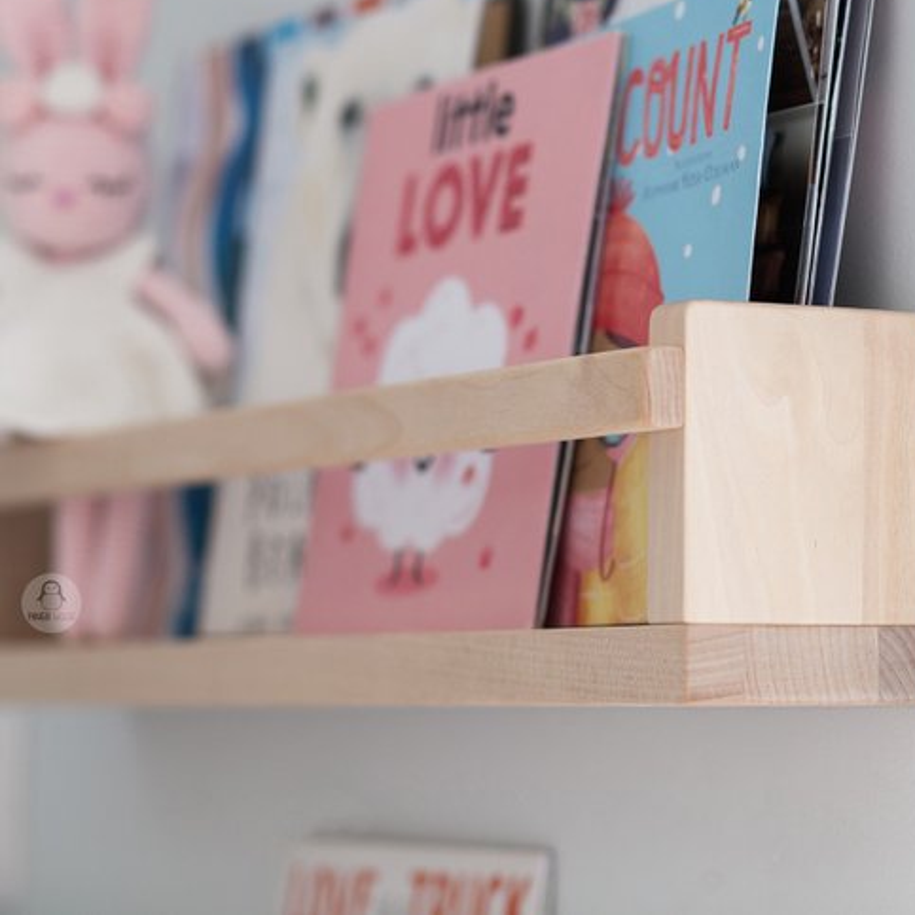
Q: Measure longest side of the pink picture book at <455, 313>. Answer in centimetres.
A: about 22.1 cm
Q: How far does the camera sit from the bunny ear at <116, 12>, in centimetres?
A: about 132.6 cm
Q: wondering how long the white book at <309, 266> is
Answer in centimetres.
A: about 27.5 cm
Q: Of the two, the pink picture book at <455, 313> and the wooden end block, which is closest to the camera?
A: the wooden end block
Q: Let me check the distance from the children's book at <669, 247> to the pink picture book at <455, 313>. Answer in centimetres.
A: about 12.4 cm
